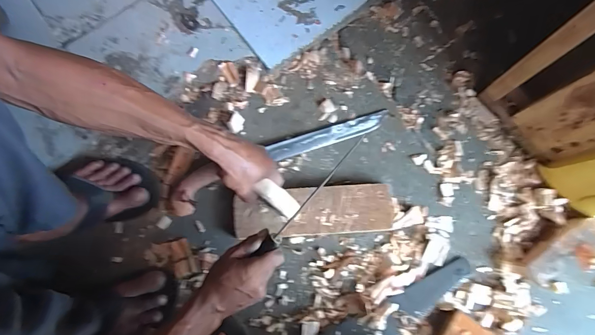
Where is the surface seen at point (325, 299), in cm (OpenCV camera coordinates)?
(4.7, 22.5, 56.9)

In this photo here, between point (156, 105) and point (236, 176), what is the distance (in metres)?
0.14

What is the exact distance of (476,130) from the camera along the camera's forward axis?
0.63 m

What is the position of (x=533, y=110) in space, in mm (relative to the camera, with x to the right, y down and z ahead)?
(388, -93, 548)

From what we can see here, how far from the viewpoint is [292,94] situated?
2.146ft

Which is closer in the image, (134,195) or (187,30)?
(134,195)

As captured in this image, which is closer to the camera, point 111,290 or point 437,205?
point 111,290

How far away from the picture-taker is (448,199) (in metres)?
0.60

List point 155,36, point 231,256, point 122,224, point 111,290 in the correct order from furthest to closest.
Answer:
1. point 155,36
2. point 122,224
3. point 111,290
4. point 231,256

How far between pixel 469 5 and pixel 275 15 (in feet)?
1.32

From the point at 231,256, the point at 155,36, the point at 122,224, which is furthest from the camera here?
the point at 155,36

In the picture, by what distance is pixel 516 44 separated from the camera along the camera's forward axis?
648mm

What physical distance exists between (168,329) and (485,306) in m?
0.50

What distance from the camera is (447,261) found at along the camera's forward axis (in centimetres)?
58.2

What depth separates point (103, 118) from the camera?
38.9cm

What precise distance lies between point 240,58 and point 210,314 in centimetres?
46.4

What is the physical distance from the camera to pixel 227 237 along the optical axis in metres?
0.59

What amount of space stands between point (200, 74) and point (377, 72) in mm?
348

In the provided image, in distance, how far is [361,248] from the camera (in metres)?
0.59

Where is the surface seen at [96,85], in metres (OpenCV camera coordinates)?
(-0.226, -0.092, 0.373)

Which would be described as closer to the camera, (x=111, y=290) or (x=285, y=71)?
(x=111, y=290)

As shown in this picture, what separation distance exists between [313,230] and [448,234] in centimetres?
24.0

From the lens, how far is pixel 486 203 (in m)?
0.60
